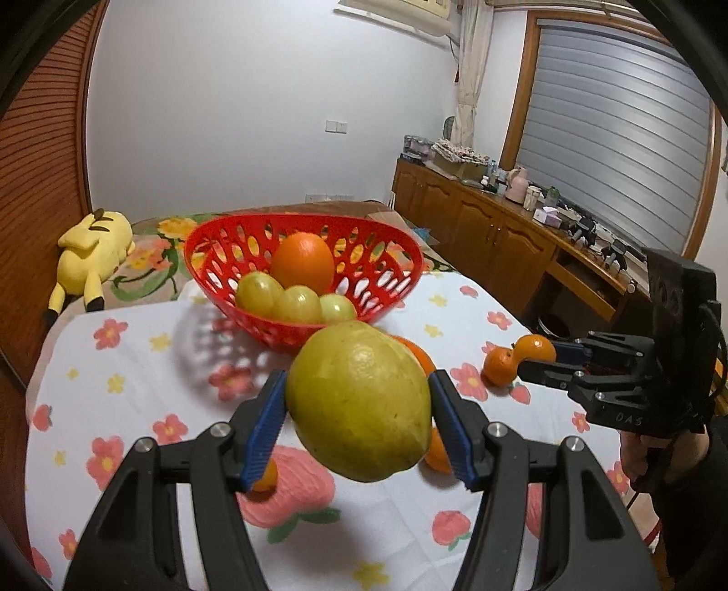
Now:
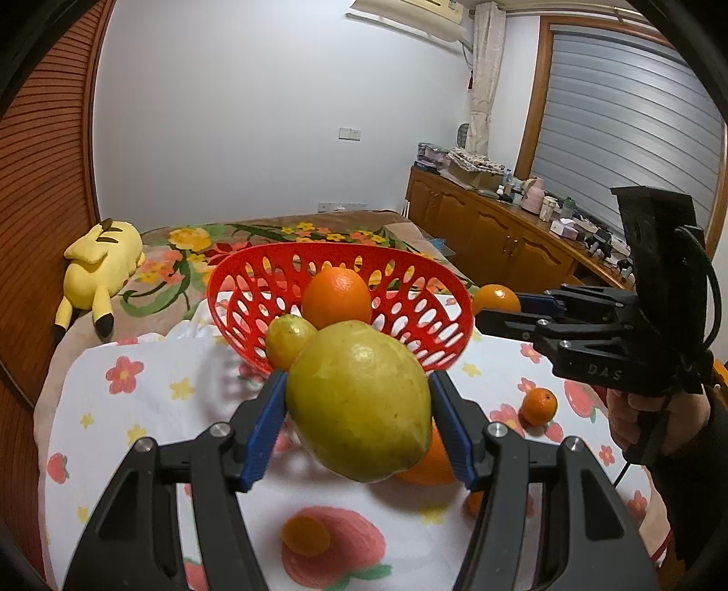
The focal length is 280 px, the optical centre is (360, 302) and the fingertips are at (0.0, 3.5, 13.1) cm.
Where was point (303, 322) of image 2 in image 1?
[268, 278]
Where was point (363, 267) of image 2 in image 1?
[330, 236]
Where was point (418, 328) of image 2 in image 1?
[377, 287]
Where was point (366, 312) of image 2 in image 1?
[328, 273]
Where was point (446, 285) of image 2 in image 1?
[403, 247]
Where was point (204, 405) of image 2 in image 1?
[179, 355]
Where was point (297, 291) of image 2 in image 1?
[268, 256]
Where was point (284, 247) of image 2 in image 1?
[258, 218]
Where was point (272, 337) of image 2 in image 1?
[240, 291]
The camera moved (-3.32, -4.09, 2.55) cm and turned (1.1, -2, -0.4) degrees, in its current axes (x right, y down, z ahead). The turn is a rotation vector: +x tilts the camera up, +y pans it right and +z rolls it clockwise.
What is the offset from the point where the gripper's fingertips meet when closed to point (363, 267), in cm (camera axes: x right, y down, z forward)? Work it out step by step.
Match in image 1: (330, 236)
Lens distortion: too large to triangulate
Depth by eye ≈ 36.6 cm
Right of the camera = (x − centre x) × depth ÷ focal length = (363 − 360) × 36.6 ÷ 280 = 0.4 cm
Down from the camera = (y − centre y) × depth ÷ focal length = (267 − 302) × 36.6 ÷ 280 = -4.6 cm
Offset = (right, down, depth) − fingertips = (0.4, -4.6, 36.6) − (0.0, 3.5, 13.1) = (0.4, -8.1, 23.5) cm
Between the fingers? no
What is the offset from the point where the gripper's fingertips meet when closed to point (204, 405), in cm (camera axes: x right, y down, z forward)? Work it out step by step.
Match in image 1: (179, 355)
Lens distortion: too large to triangulate
Depth by eye ≈ 23.1 cm
Right of the camera ≈ -15.4 cm
Down from the camera ≈ 10.2 cm
Offset = (right, down, depth) − fingertips = (-15.4, 10.2, 23.1) − (0.0, 3.5, 13.1) = (-15.4, 6.7, 10.0) cm
Between the fingers? no
